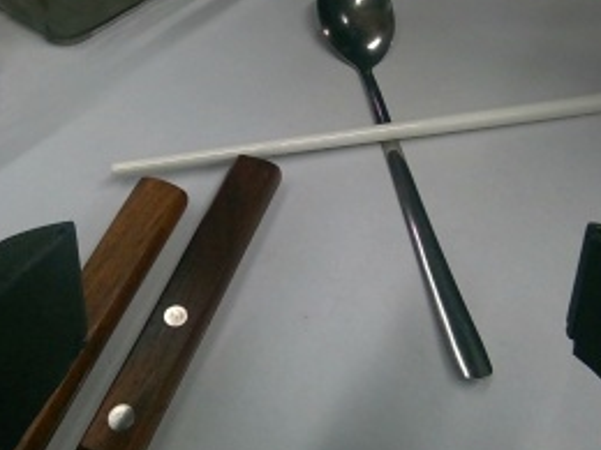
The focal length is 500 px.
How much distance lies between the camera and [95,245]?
0.448 feet

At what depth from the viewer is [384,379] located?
0.137 metres

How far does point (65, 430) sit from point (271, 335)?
0.055 meters

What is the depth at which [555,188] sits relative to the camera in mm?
189

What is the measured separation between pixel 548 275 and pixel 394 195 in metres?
0.056

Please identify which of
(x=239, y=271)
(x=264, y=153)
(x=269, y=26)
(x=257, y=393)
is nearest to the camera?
(x=257, y=393)

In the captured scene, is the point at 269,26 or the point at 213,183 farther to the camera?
the point at 269,26

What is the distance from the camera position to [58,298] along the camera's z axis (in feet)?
0.250

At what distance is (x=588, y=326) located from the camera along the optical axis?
7.7 cm

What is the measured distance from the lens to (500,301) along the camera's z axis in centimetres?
15.7

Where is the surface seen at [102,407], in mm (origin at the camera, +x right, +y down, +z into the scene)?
(-45, 41, 114)

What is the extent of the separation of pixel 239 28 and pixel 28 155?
0.108m

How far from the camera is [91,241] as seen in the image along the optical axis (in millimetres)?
149

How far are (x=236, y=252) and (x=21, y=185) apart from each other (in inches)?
2.98

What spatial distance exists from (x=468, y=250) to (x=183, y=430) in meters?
0.103

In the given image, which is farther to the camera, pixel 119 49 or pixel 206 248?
pixel 119 49

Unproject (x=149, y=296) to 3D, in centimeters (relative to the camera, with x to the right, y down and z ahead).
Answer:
(-4.3, 2.0, 14.0)

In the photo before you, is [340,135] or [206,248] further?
[340,135]

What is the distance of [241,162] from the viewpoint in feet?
0.533

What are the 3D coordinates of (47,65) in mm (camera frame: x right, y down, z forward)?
(-100, -63, 191)

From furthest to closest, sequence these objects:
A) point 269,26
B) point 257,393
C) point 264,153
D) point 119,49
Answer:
point 269,26
point 119,49
point 264,153
point 257,393

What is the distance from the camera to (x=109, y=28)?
209 mm

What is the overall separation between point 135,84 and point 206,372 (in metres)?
0.119
